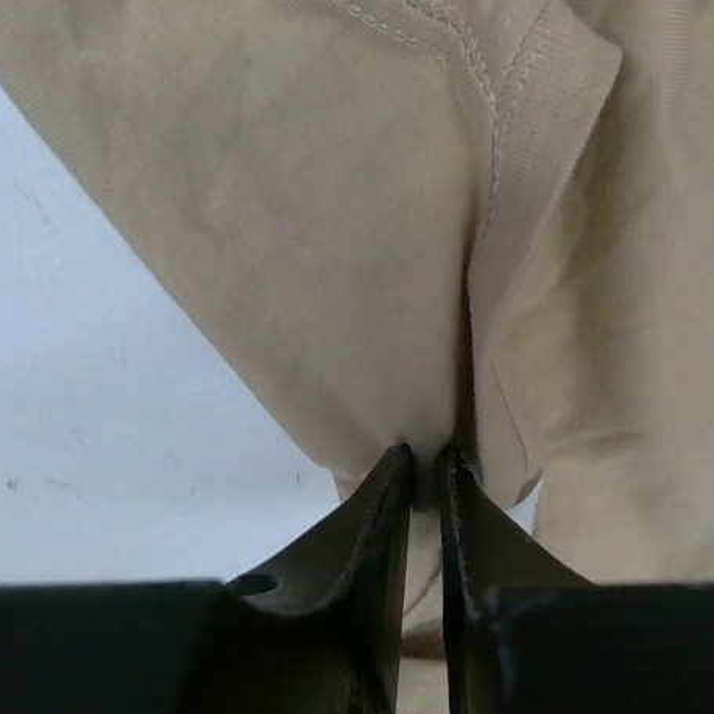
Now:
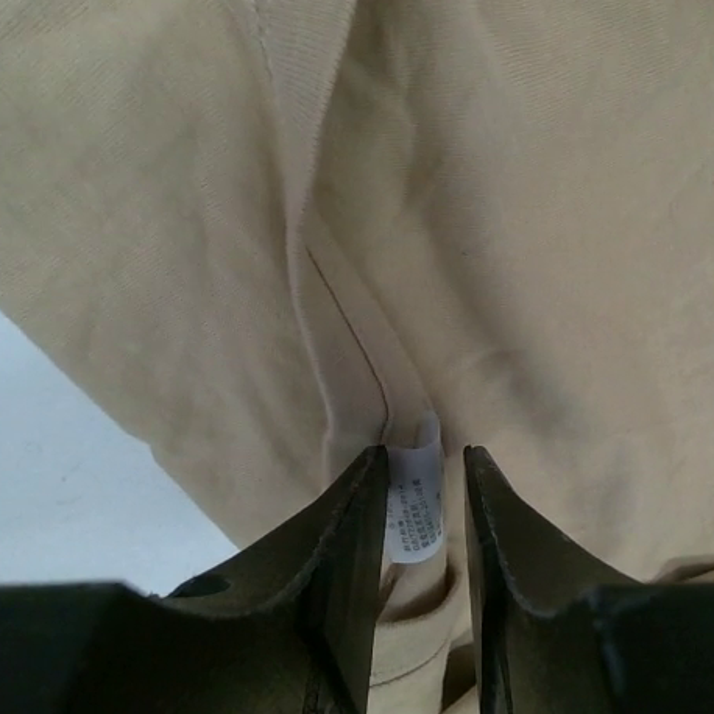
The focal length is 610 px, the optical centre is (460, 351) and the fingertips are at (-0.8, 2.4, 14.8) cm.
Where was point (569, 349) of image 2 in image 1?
[688, 425]
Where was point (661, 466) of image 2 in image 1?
out of view
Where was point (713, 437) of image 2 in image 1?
out of view
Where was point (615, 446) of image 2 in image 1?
out of view
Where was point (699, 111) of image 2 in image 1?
out of view
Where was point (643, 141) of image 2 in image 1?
out of view
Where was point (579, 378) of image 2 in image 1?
[691, 451]
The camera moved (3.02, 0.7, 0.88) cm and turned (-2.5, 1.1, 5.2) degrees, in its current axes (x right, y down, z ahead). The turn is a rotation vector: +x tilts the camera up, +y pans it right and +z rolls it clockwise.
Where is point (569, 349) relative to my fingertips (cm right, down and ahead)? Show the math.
Match in image 1: (688, 425)
Lens distortion: small
Without the rotation = (688, 425) rotated by (2.5, -1.1, -5.2) degrees = (678, 378)
Shift in x = 678 − 569 = 109 px
Pixels from centre = 678 − 460 = 218 px
Depth = (focal length × move right − pixels from centre × move ahead) ÷ shift = (610 × 3.02 − 218 × 0.88) ÷ 109 = (1842.2 − 191.84) ÷ 109 = 1650.36 ÷ 109 = 15.1 cm
Right of the camera = (x − centre x) × depth ÷ focal length = (569 − 460) × 15.1 ÷ 610 = 2.7 cm
Down from the camera = (y − centre y) × depth ÷ focal length = (349 − 351) × 15.1 ÷ 610 = 0.0 cm
Offset = (right, down, depth) − fingertips = (2.7, 0.0, 15.1) − (-0.8, 2.4, 14.8) = (3.5, -2.4, 0.3) cm
Would closing now pinch that exact spot? no
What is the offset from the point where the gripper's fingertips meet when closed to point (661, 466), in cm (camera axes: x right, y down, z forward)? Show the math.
Match in image 1: out of view, so can't triangulate
Estimated depth ≈ 17.4 cm
Right of the camera = (x − centre x) × depth ÷ focal length = (661 − 460) × 17.4 ÷ 610 = 5.7 cm
Down from the camera = (y − centre y) × depth ÷ focal length = (466 − 351) × 17.4 ÷ 610 = 3.3 cm
Offset = (right, down, depth) − fingertips = (5.7, 3.3, 17.4) − (-0.8, 2.4, 14.8) = (6.5, 0.9, 2.6) cm
Would closing now pinch that exact spot? no
